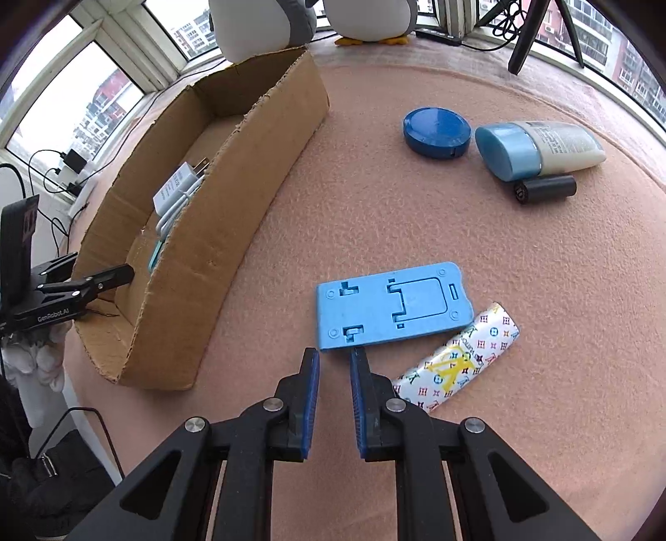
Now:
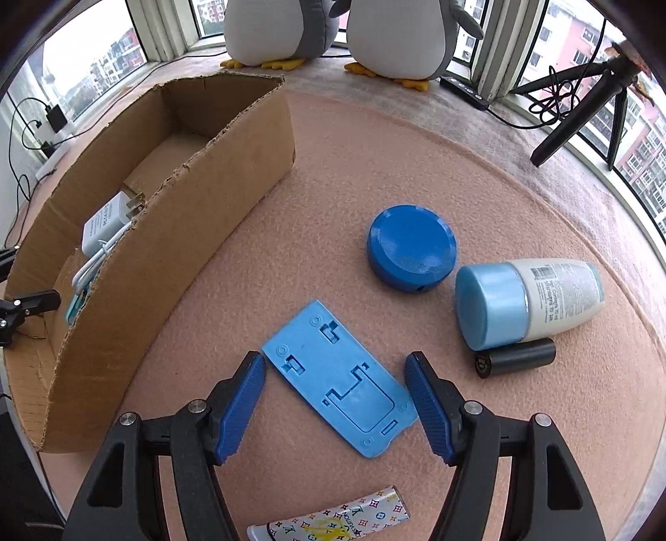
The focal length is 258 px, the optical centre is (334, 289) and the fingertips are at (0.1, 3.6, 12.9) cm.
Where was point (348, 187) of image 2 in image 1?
[376, 112]
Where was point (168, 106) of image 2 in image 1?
[203, 100]
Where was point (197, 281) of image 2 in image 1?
[277, 195]
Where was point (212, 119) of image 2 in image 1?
[245, 100]
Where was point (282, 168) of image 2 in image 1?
[322, 110]
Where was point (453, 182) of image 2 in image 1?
[451, 94]
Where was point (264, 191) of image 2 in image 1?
[314, 127]
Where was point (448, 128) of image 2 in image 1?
[435, 63]
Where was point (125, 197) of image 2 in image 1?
[189, 166]
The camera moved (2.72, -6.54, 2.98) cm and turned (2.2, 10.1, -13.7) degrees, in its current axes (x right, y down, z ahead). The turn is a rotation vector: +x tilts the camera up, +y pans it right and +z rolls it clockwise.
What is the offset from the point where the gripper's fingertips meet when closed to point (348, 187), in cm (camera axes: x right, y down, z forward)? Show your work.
In image 1: (376, 112)
Lens distortion: too large to triangulate
Estimated depth ≈ 15.5 cm
Right of the camera ≈ 0.9 cm
Down from the camera ≈ -6.4 cm
From the fingertips = (right, down, depth) - fingertips = (0.9, -6.4, 15.5) - (0.1, 3.6, 12.9) = (0.8, -10.0, 2.6) cm
Between the fingers? no
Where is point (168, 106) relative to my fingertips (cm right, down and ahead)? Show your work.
In image 1: (203, 100)
Lens distortion: too large to triangulate
Estimated depth ≈ 15.8 cm
Right of the camera ≈ -15.6 cm
Down from the camera ≈ -17.2 cm
From the fingertips = (right, down, depth) - fingertips = (-15.6, -17.2, 15.8) - (0.1, 3.6, 12.9) = (-15.7, -20.8, 2.9) cm
Between the fingers? no
